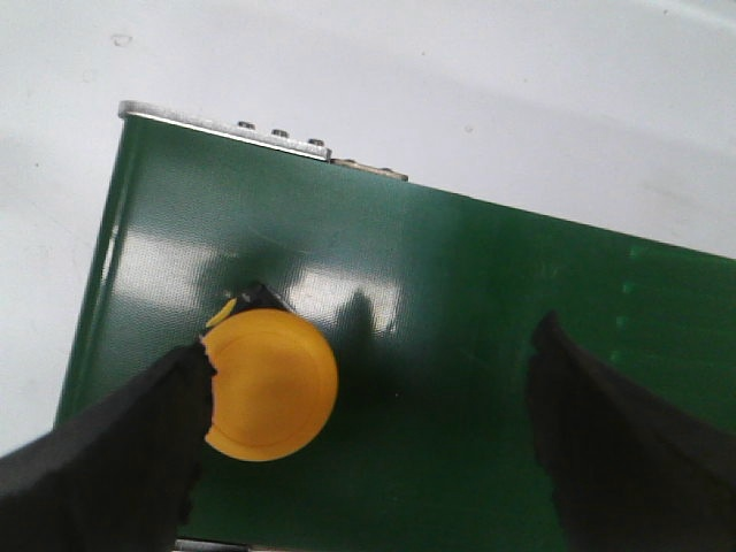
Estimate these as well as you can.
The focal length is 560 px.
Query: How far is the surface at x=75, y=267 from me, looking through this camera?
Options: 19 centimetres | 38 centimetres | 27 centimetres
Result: 27 centimetres
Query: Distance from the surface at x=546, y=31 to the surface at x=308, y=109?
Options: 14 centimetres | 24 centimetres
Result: 14 centimetres
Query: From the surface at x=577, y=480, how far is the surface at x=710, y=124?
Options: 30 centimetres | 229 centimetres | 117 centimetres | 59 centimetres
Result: 30 centimetres
